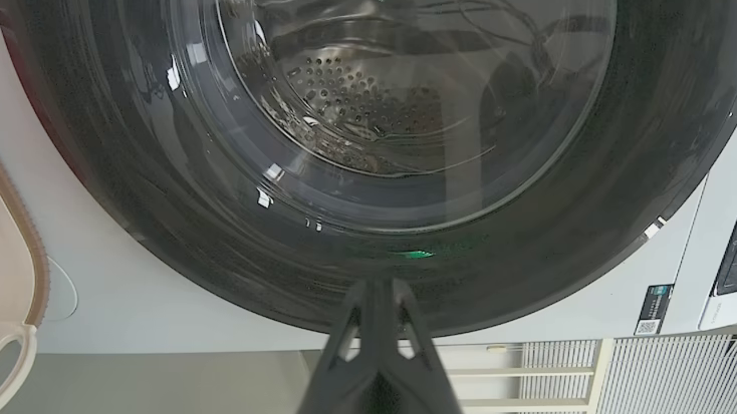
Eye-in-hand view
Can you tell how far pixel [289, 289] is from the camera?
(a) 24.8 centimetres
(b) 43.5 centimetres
b
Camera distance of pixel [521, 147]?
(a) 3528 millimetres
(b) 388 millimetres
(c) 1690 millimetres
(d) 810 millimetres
b
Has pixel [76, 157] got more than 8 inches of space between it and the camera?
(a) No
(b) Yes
b
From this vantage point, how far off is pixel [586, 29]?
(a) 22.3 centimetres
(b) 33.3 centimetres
b
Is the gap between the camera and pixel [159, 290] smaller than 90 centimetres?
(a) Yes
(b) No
a
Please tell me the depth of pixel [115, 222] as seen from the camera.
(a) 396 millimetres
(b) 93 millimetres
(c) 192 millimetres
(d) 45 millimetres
a
